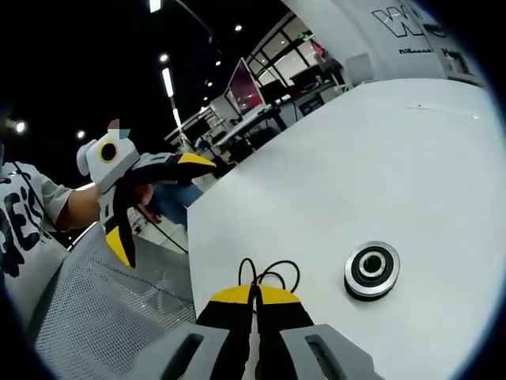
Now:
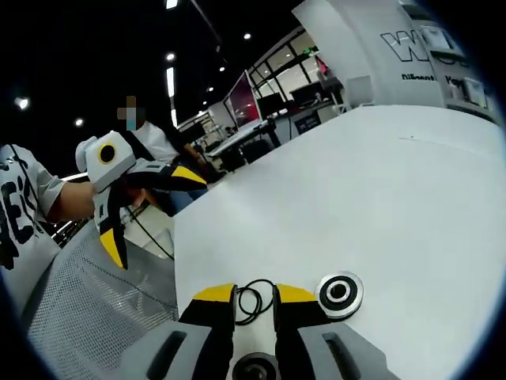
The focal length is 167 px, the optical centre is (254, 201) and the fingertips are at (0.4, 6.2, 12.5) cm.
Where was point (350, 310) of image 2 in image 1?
[386, 286]
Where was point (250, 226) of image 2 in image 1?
[264, 209]
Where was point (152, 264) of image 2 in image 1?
[164, 259]
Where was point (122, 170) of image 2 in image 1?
[126, 167]
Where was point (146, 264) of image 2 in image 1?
[158, 259]
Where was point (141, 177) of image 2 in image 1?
[146, 171]
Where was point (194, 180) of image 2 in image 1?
[202, 163]
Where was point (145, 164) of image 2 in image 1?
[150, 157]
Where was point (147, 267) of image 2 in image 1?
[159, 263]
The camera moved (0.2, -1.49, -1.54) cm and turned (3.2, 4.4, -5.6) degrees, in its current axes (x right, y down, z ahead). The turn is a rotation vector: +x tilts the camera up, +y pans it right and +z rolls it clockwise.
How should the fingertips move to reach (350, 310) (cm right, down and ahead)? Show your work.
Same point in image 1: (386, 286)
Lens distortion: too large to triangulate
Depth by eye ~ 8.9 cm
Right of the camera ~ 7.0 cm
Down from the camera ~ 8.0 cm
Offset = (right, down, depth) - fingertips = (7.0, 8.0, 8.9) - (0.4, 6.2, 12.5) = (6.6, 1.8, -3.6) cm
Between the fingers? no
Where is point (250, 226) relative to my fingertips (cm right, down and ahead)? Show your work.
Same point in image 1: (264, 209)
Lens distortion: small
Corrected for the turn = (264, 209) rotated by (-3.2, -4.4, 5.6) degrees = (250, 219)
Disparity in y = 219 - 226 = -7 px, too small to triangulate
Depth by eye ~ 27.5 cm
Right of the camera = (x - centre x) * depth / focal length = (250 - 254) * 27.5 / 167 = -0.7 cm
Down from the camera = (y - centre y) * depth / focal length = (226 - 201) * 27.5 / 167 = 4.1 cm
Offset = (right, down, depth) - fingertips = (-0.7, 4.1, 27.5) - (0.4, 6.2, 12.5) = (-1.1, -2.1, 15.0) cm
Between the fingers? no
